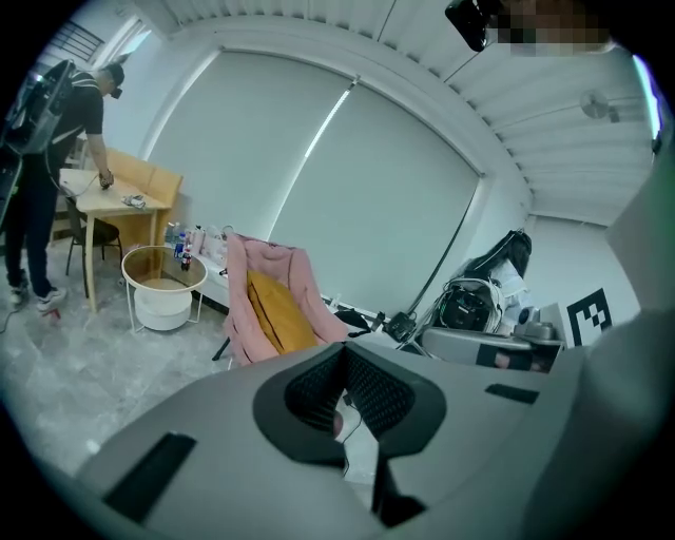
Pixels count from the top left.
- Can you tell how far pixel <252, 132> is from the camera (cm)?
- 103.8cm.
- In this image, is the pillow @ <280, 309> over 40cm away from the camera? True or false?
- True.
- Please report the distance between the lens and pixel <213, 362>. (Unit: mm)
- 831mm.
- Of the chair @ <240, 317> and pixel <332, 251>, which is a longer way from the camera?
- Pixel <332, 251>.
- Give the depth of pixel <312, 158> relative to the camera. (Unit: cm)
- 118.4cm.
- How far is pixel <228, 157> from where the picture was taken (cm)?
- 106.8cm.
